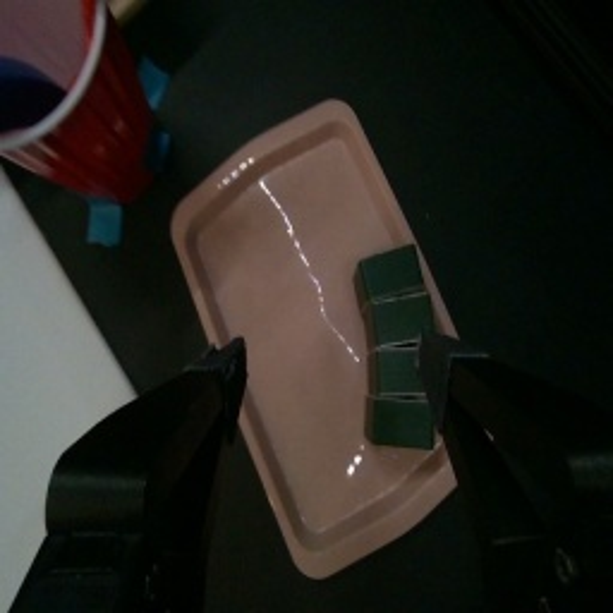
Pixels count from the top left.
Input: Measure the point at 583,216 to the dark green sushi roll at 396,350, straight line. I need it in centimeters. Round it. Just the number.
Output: 17
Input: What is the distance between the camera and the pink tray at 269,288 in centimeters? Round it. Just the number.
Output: 26
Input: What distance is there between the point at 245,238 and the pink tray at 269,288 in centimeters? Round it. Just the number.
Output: 3
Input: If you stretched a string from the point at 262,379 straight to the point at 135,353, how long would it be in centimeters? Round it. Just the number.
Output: 9
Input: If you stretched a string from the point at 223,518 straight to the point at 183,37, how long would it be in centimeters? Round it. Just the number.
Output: 26
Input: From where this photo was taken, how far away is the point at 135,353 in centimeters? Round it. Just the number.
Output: 26
